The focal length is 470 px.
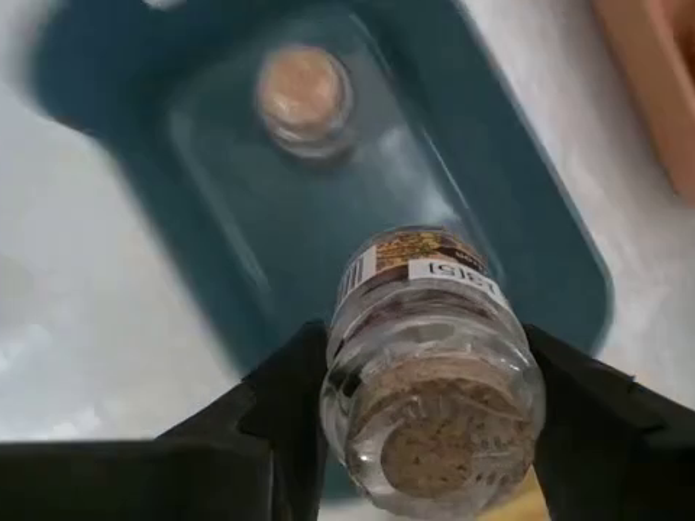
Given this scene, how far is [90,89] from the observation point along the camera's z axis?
0.604ft

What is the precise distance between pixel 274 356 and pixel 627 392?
0.059m

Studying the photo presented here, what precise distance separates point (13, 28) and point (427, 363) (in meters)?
0.286

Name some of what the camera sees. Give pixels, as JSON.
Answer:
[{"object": "clear cork-topped jar", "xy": [430, 378]}]

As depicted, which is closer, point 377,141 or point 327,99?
point 327,99

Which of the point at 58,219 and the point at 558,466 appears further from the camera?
the point at 58,219

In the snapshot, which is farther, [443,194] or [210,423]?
[443,194]

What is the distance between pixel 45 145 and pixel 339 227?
158mm

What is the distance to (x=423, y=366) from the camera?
0.074m

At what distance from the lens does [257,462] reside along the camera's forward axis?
0.194 feet

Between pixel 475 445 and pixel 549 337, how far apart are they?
32 mm

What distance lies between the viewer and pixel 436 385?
7.2cm

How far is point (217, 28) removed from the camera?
21.6cm

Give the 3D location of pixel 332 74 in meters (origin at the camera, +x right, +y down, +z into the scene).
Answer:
(-0.005, -0.069, 0.175)

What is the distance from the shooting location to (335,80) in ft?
0.576

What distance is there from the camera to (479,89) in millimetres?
176

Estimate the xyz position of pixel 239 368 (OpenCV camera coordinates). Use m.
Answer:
(-0.043, 0.043, 0.189)

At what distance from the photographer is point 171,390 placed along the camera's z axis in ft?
0.820
